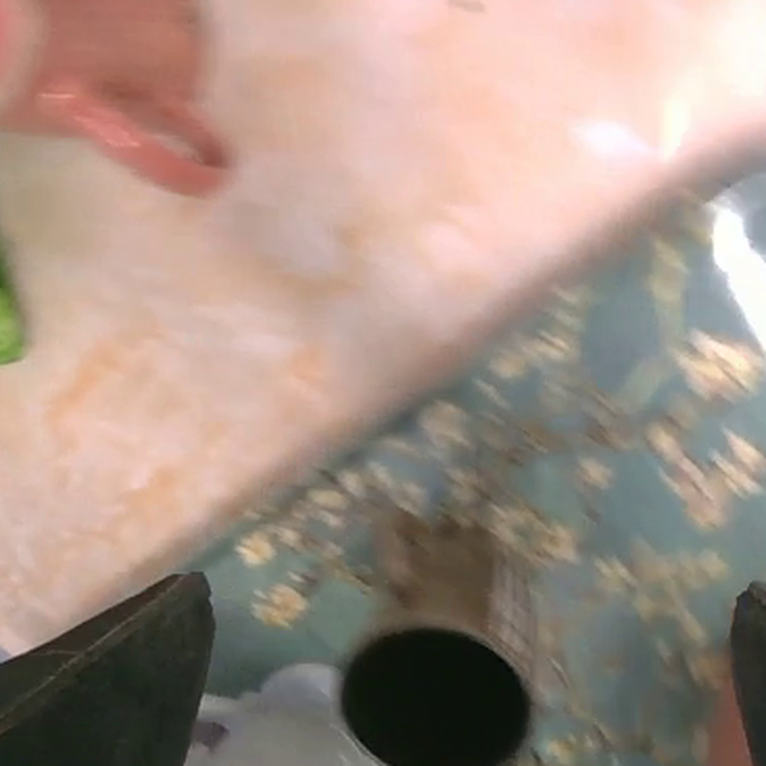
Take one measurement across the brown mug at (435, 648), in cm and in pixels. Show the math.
True span ~ 5.5 cm
Edges: (366, 635), (536, 669)
Apparent span = sqrt((536 - 366)**2 + (669 - 635)**2) = 173 px
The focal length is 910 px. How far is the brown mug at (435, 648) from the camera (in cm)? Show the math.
Depth = focal length * true span / apparent span = 910 * 5.5 / 173 = 28.9 cm
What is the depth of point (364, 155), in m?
0.31
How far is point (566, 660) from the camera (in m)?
0.38
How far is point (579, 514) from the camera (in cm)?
35.1
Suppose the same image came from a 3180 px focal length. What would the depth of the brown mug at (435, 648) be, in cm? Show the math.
Depth = focal length * true span / apparent span = 3180 * 5.5 / 173 = 101.1 cm
